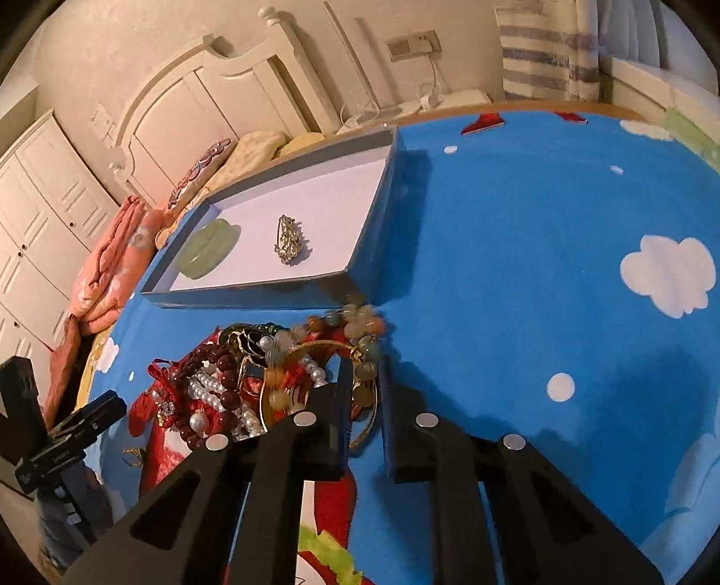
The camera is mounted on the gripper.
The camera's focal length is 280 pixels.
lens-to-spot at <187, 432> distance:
0.142 m
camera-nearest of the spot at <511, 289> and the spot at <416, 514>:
the spot at <416, 514>
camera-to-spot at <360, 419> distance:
0.119 m
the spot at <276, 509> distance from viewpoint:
0.044 m
